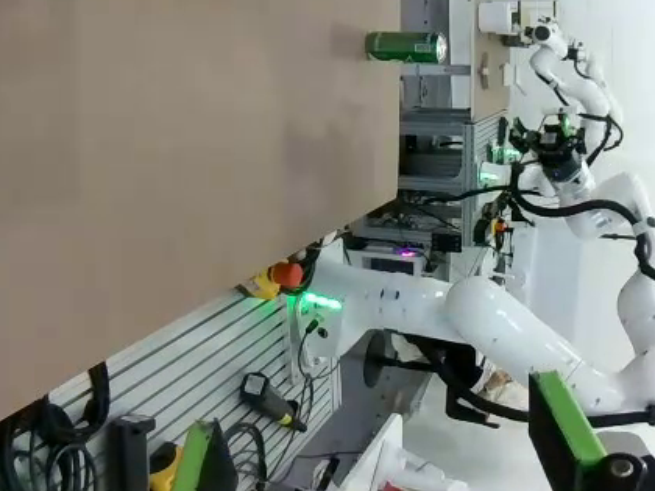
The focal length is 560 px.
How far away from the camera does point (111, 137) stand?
0.470 metres

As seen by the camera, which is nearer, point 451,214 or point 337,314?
point 337,314

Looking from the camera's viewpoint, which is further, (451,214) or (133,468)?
(451,214)

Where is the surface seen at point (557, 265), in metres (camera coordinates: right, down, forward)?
(1.412, 0.126, 3.268)

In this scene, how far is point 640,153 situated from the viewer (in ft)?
12.452

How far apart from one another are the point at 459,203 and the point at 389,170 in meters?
1.879

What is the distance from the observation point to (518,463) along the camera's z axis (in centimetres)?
307.8

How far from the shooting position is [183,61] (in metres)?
0.537

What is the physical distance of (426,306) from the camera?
1.054m

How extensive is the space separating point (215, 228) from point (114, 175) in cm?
17.3

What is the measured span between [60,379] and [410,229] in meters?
2.732

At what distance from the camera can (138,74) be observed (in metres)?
0.484

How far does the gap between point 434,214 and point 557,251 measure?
0.857 m

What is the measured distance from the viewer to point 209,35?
22.35 inches

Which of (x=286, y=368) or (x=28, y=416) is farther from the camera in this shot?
(x=286, y=368)

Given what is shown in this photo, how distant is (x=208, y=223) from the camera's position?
2.045 ft

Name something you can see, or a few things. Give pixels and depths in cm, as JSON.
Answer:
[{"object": "green can", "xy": [406, 47], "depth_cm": 91.6}]

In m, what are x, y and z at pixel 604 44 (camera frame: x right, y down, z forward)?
(2.061, -1.525, 3.702)
